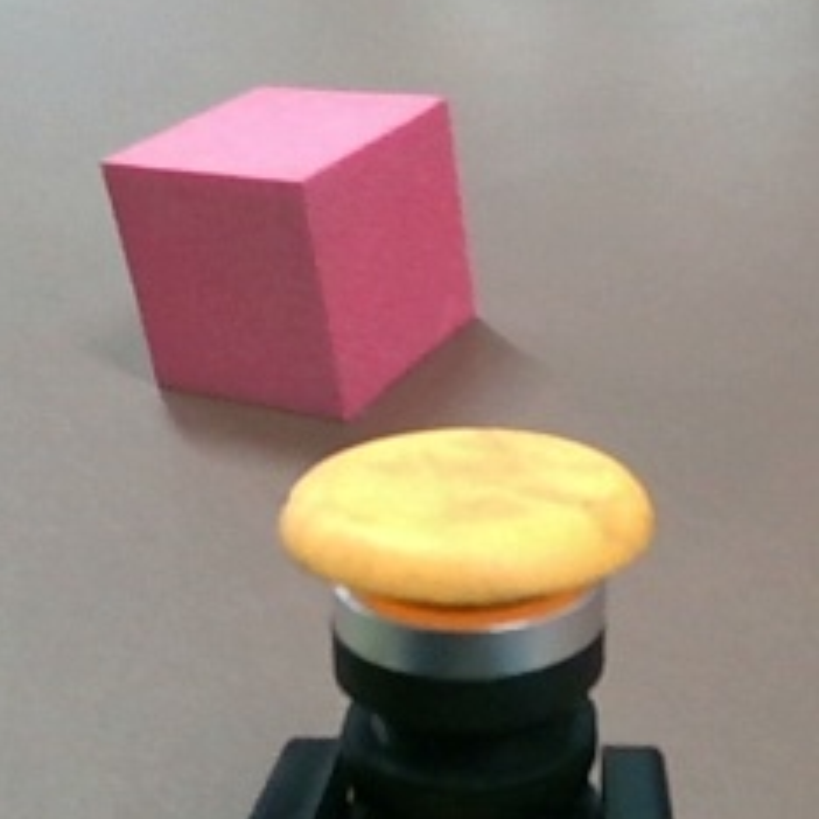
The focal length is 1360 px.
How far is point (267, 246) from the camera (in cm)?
29.6
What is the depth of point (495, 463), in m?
0.145
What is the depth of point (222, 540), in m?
0.272
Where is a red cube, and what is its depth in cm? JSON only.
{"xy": [292, 236], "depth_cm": 29.1}
